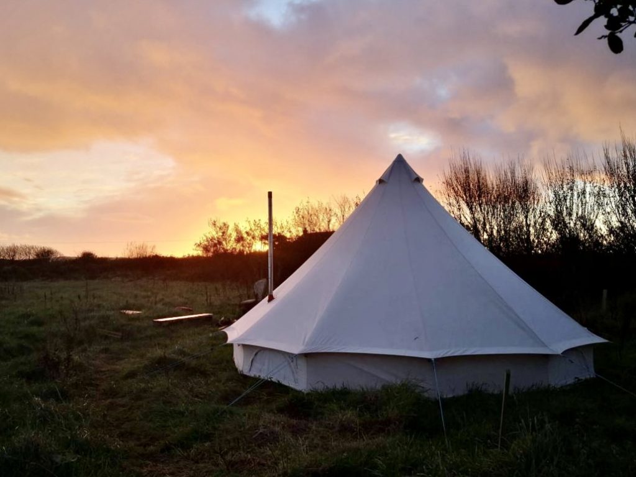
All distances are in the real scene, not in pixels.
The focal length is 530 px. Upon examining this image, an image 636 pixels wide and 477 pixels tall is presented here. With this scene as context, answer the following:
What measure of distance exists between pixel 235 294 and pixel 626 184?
10.6 metres

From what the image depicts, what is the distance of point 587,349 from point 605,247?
27.3ft

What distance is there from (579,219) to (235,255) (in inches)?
553

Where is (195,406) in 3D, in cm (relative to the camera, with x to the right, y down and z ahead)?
(-112, 153, 485)

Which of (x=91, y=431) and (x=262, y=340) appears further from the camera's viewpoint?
(x=262, y=340)

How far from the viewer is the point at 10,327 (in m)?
8.98

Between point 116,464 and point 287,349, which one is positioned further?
point 287,349

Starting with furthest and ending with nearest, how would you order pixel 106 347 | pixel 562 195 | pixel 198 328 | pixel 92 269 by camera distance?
pixel 92 269 > pixel 562 195 > pixel 198 328 > pixel 106 347

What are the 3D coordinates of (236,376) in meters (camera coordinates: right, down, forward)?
(-0.94, 1.58, 6.11)

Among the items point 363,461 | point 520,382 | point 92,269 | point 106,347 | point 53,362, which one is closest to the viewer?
point 363,461

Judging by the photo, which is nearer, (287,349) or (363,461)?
(363,461)

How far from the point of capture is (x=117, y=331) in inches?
374

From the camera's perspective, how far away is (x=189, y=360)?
22.4ft

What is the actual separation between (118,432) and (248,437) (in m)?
1.19

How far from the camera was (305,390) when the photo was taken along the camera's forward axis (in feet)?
17.4

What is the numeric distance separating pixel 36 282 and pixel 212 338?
49.8 feet

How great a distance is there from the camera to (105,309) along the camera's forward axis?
11.9 m

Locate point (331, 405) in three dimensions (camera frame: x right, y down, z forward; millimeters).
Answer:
(121, 1443, 4617)

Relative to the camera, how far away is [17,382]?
18.9 feet

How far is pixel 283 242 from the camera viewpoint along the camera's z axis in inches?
693

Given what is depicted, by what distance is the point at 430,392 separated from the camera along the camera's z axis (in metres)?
5.01

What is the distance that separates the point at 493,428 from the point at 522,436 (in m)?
0.76

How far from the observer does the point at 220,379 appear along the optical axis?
235 inches
